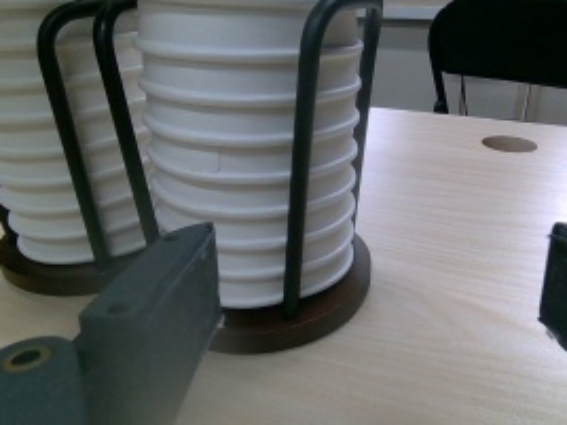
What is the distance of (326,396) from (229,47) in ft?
0.409

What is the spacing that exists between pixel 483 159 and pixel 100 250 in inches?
11.66

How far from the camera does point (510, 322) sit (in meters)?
0.192

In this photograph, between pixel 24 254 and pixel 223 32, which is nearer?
pixel 223 32

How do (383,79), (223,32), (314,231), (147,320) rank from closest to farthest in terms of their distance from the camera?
(147,320), (223,32), (314,231), (383,79)

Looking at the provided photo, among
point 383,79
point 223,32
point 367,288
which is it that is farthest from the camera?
point 383,79

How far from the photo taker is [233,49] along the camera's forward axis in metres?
0.149

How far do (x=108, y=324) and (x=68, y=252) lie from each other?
0.182 meters

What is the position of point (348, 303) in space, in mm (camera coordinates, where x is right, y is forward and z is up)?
(29, 199, -40)

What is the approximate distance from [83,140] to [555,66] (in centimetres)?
89.7

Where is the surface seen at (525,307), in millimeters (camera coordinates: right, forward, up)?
(112, 199, -44)

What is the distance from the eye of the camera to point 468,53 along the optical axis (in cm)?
93.3

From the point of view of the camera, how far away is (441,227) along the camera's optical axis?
0.272m

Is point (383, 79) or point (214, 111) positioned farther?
point (383, 79)

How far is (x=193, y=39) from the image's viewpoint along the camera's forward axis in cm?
15.1

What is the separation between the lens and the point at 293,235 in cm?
17.2

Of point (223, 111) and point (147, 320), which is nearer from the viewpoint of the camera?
point (147, 320)

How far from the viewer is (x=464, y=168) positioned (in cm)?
35.6

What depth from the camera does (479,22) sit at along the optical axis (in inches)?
34.27

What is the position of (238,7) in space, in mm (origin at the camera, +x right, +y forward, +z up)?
(-13, 144, 63)

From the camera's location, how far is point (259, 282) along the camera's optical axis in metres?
0.185

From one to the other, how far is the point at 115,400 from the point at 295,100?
4.32 inches

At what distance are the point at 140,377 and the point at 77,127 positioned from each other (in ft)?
0.543
